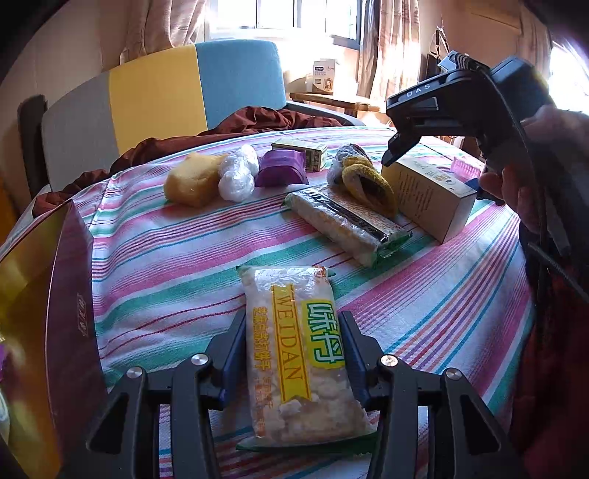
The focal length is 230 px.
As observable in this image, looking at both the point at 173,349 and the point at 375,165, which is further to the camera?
the point at 375,165

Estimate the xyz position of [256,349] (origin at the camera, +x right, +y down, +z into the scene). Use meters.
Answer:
(-0.016, 0.041, 0.095)

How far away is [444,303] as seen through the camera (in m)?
0.13

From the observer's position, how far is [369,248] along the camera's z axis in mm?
148

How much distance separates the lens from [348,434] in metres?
0.07

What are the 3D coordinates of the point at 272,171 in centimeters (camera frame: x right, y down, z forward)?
(-2.1, -8.9, 22.2)

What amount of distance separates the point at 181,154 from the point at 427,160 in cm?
46.2

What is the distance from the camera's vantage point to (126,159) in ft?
1.03

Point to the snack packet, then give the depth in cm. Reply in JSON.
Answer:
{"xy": [298, 353], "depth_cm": 9.3}

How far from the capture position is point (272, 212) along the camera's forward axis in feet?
0.67

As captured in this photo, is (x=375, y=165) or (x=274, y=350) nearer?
(x=274, y=350)

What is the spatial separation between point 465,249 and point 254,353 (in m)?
0.21

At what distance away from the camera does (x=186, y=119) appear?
2.241 ft

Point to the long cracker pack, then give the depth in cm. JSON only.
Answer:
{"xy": [346, 224], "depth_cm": 16.2}

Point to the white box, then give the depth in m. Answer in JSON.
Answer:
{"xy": [429, 192], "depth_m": 0.176}

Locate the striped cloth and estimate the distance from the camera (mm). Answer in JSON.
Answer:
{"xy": [176, 265], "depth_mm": 151}

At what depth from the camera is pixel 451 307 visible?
0.13 metres

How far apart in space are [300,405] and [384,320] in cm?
7.3

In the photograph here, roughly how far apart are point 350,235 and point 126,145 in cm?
90.9

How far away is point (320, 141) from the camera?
14.79 inches

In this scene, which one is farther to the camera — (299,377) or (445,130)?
(445,130)
